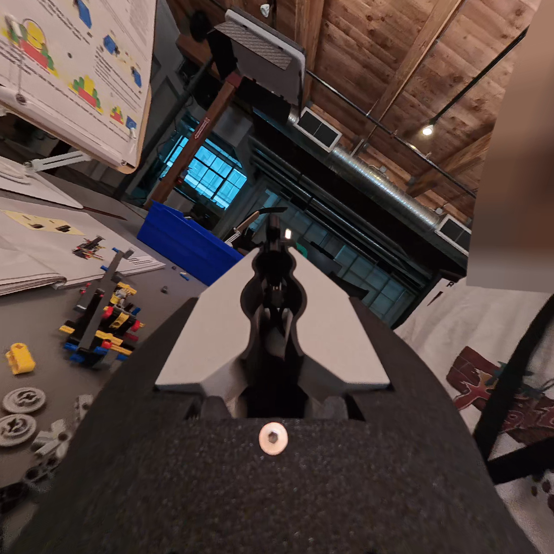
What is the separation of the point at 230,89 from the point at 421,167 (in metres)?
3.580

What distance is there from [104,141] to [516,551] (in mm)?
643

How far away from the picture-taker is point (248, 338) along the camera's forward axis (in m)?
0.078

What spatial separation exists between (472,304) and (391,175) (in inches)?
184.44

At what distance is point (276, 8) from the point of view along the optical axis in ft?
9.857

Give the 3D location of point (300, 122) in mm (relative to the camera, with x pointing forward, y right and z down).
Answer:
(3444, 348, -2293)

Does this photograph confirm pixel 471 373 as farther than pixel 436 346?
No

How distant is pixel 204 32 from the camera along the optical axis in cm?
393.6

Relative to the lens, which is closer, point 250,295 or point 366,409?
point 366,409

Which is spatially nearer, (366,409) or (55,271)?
(366,409)

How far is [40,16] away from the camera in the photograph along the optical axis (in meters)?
0.320

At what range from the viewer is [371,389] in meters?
0.064

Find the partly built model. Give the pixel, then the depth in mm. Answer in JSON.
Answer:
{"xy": [100, 317], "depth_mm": 225}

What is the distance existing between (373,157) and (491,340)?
4742 mm

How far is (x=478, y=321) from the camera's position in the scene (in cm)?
26.8

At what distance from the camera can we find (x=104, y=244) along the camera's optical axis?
1.379ft

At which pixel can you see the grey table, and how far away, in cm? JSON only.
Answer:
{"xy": [36, 314], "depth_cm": 20.5}

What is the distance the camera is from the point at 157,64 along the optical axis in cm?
406.5

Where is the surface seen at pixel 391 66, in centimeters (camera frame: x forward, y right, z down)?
(272.4, 134.7, -246.7)
